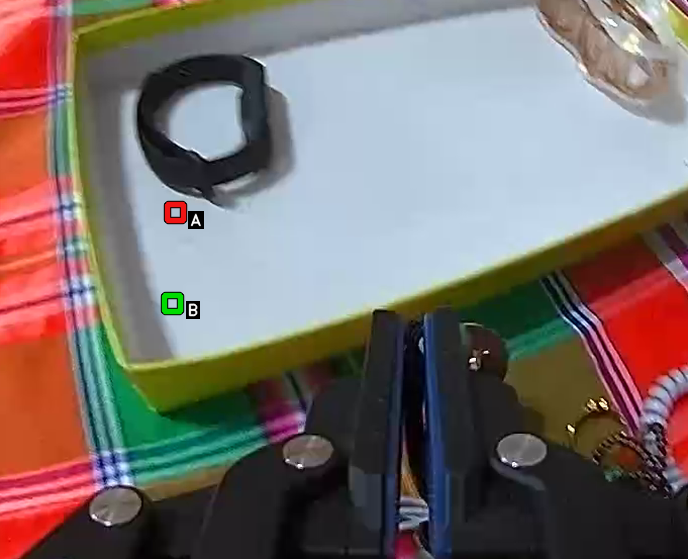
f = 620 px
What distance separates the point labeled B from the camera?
About 20.2 centimeters

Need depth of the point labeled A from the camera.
About 21.9 centimeters

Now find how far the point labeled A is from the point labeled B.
About 3.6 centimeters

